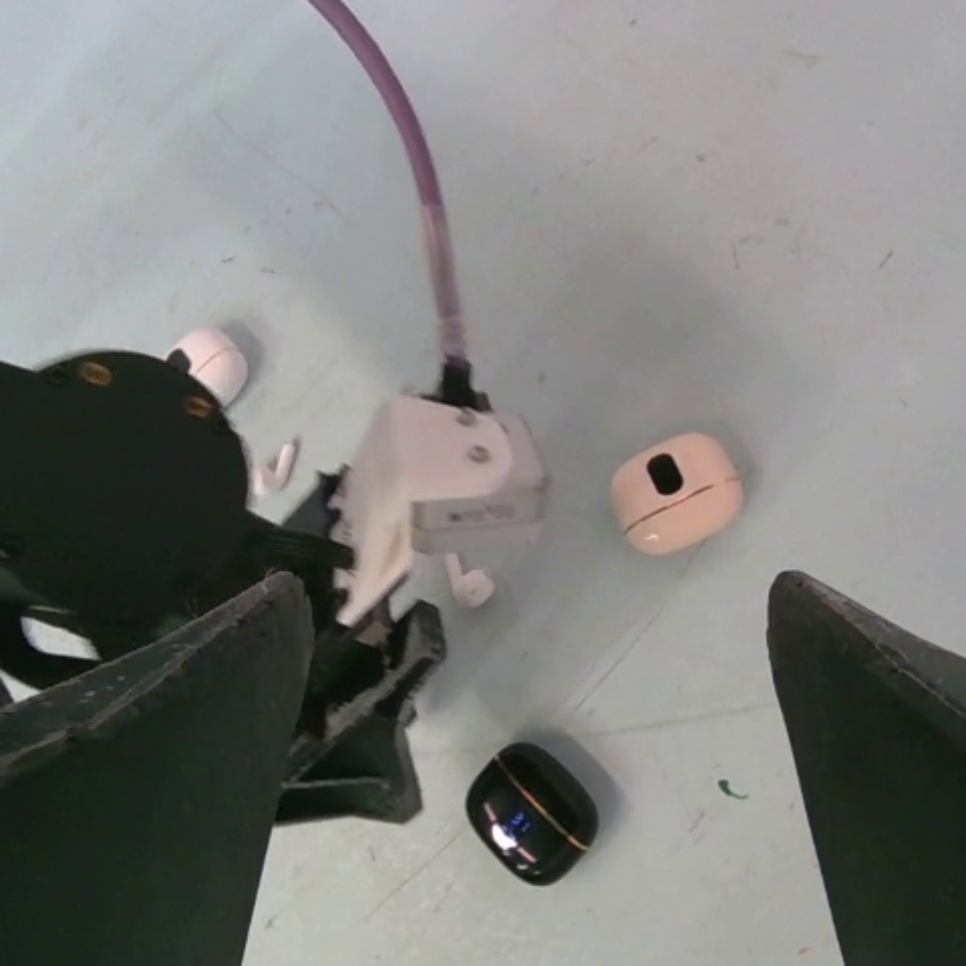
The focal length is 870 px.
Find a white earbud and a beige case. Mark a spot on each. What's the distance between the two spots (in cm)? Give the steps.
White earbud: at (469, 582), depth ≈ 39.5 cm
Beige case: at (671, 522), depth ≈ 36.2 cm
Gap across the image ≈ 9.1 cm
Depth gap = 39.5 - 36.2 = 3.3 cm
Straight-line distance = sqrt(gap across the image^2 + depth gap^2) = sqrt(9.1^2 + 3.3^2) = 9.7 cm
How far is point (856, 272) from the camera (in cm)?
39.1
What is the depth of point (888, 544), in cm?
35.7
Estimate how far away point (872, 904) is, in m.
0.103
